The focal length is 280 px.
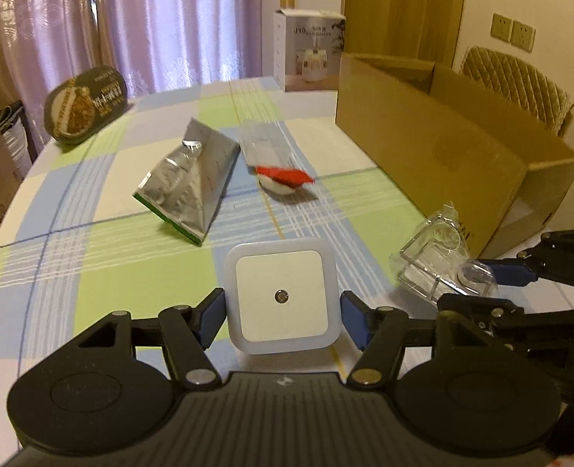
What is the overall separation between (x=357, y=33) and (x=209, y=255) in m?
0.730

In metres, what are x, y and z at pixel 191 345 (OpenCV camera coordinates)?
(-0.027, 0.032, 0.074)

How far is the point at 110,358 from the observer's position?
0.060m

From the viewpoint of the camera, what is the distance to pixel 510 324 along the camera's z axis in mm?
106

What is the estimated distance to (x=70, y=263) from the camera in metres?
0.244

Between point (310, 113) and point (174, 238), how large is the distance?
351 millimetres

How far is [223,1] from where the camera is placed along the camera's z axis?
101.7 centimetres

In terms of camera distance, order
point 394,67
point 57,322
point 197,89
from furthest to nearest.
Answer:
1. point 197,89
2. point 394,67
3. point 57,322

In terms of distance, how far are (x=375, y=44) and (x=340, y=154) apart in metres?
0.541

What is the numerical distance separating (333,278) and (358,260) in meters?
0.119

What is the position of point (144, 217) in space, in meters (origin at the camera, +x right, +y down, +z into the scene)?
(-0.163, -0.017, 0.296)

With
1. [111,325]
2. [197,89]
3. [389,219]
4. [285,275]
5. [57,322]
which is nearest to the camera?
[111,325]

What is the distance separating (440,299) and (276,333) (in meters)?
0.107

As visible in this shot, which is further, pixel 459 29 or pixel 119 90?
pixel 459 29

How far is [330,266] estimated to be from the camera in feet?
0.501

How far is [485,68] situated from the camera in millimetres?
617

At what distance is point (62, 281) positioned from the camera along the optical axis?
22.7 cm

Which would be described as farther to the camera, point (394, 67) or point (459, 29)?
point (459, 29)

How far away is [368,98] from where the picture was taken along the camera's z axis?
1.134 ft

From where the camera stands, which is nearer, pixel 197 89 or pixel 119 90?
pixel 119 90

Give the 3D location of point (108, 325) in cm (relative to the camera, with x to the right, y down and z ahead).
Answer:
(-6.2, 3.2, 8.1)

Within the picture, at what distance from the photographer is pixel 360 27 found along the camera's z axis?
24.22 inches

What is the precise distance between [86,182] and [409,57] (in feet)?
3.064
